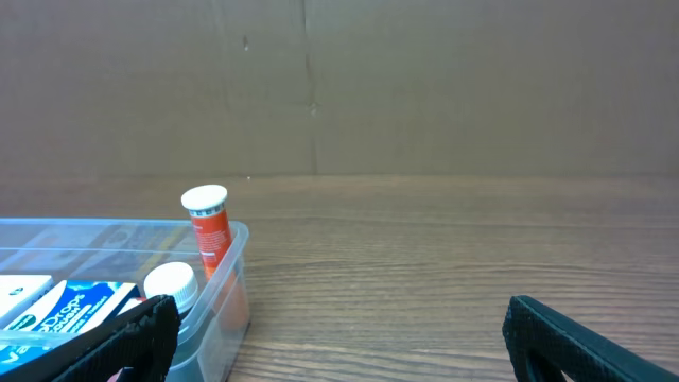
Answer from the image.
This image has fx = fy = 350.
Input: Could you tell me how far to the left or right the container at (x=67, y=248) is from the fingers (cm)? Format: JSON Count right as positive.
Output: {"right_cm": -26.9}
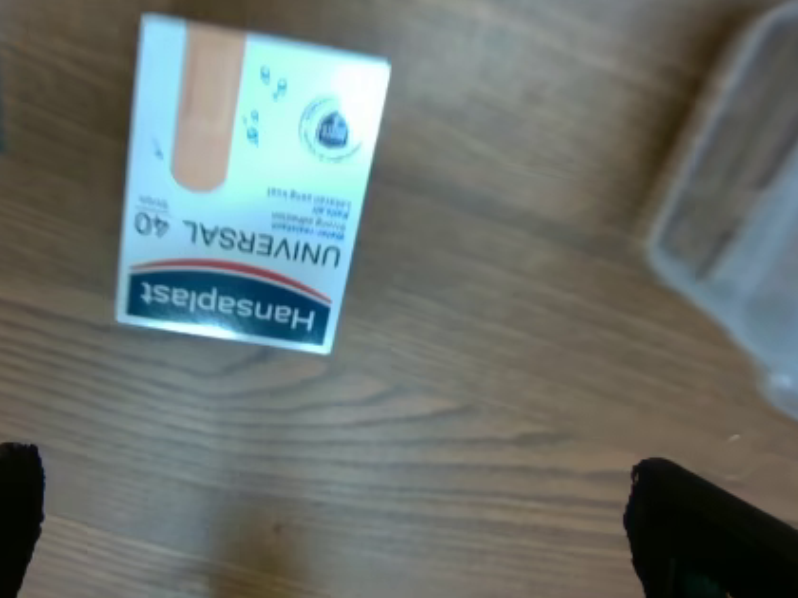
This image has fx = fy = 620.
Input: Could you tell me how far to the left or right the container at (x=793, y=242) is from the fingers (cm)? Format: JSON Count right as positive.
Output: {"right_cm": 12.5}
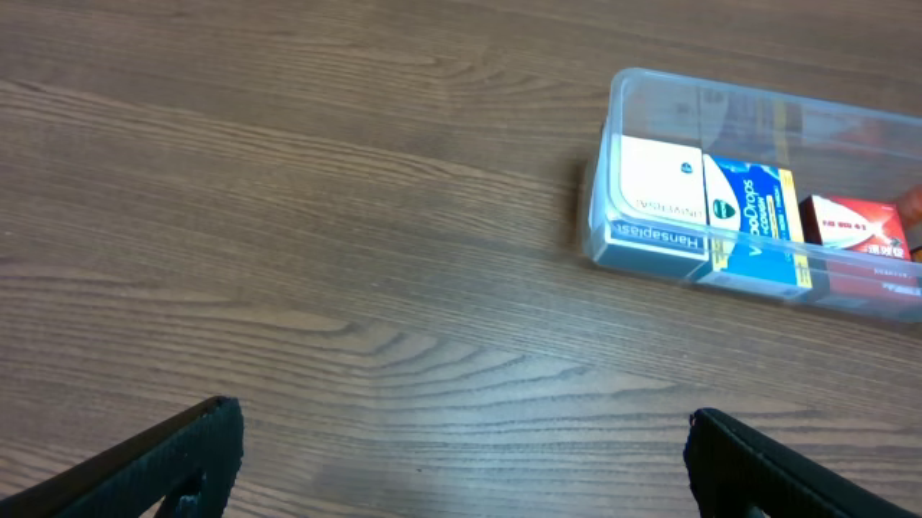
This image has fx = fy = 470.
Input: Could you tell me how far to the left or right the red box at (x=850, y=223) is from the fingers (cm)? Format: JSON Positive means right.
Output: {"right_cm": 32.4}
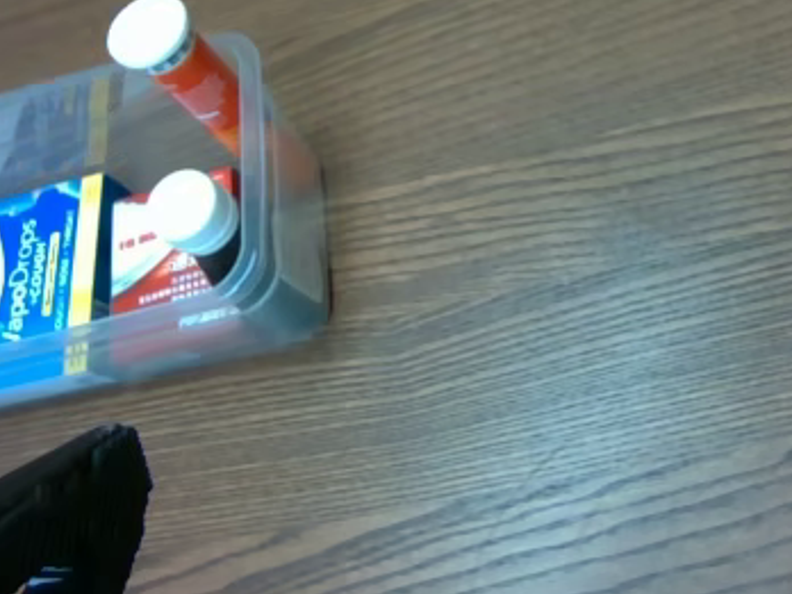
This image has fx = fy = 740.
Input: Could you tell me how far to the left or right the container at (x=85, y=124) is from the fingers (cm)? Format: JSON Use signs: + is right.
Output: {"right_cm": -20.7}
